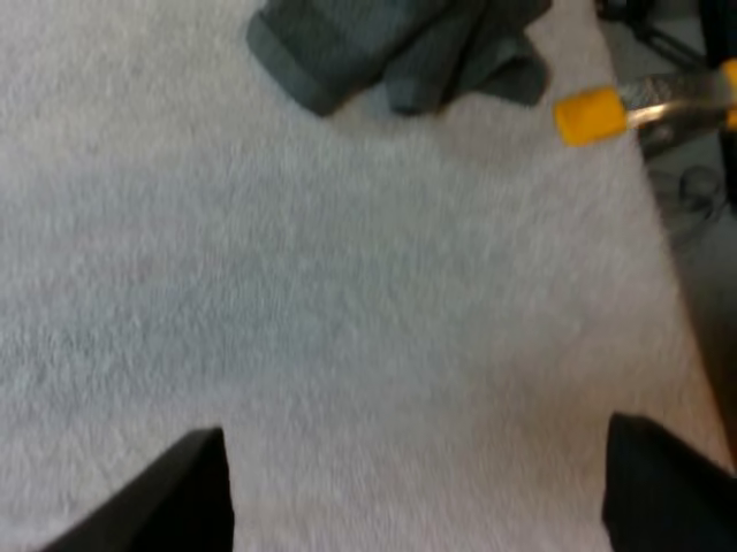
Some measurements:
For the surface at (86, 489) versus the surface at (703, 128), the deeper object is the surface at (703, 128).
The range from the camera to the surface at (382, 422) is 337mm.
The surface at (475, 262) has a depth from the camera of 356mm.
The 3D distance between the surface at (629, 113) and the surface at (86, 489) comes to 333mm.
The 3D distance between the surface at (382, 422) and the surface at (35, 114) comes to 267mm.
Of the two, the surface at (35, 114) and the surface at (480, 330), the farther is the surface at (35, 114).
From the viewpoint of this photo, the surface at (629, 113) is 371mm away.
